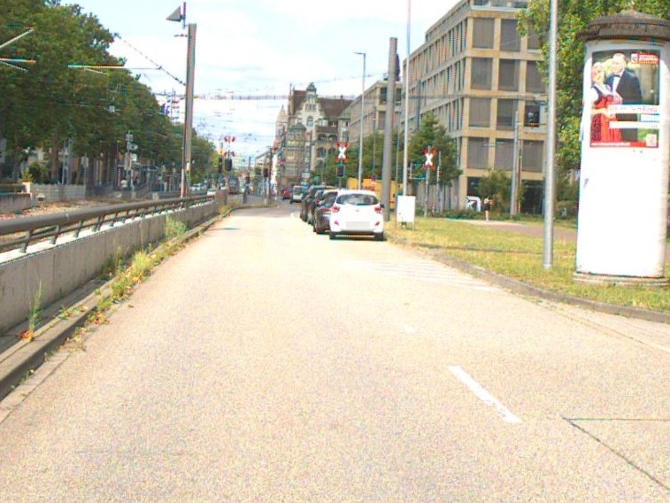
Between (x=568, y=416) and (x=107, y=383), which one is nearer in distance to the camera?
(x=568, y=416)

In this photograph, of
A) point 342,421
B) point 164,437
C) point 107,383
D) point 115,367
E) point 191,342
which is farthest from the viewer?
point 191,342

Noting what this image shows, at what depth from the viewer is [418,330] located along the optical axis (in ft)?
54.3

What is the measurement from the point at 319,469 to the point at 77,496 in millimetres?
1489

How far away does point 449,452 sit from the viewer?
8.90 metres

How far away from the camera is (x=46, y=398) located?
10.6 metres

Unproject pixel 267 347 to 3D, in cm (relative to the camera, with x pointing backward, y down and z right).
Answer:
(-1450, 93, -69)

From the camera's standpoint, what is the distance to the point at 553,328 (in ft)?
57.4

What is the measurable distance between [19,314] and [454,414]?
5.31 m

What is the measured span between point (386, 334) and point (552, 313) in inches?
169

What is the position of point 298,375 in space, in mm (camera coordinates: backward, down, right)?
(-12283, 1016, -310)

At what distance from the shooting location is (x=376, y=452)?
8.83 m

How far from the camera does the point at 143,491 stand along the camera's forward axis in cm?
756

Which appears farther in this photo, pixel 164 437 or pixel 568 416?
pixel 568 416

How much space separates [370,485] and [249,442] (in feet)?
4.43

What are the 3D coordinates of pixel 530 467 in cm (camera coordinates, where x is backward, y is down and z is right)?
(-850, 121, 115)

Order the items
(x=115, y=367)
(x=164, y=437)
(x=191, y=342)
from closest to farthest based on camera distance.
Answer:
(x=164, y=437) → (x=115, y=367) → (x=191, y=342)

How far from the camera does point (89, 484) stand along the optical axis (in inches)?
305

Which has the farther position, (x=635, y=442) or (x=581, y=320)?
(x=581, y=320)

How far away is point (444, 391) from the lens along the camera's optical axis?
37.8ft

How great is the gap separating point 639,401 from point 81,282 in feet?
32.6

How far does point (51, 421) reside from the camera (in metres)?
9.80

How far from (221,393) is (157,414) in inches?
40.9
